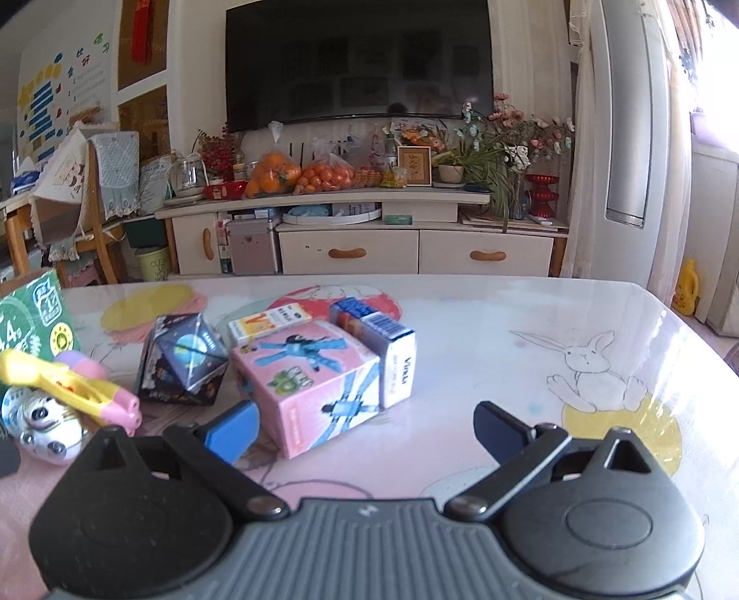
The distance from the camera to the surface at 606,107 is 816 mm.
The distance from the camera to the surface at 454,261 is 1219 mm.
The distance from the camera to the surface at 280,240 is 1239 mm.
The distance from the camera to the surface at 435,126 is 1248 mm.
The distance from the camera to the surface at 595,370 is 239 mm.
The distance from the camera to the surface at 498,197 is 1125 mm.
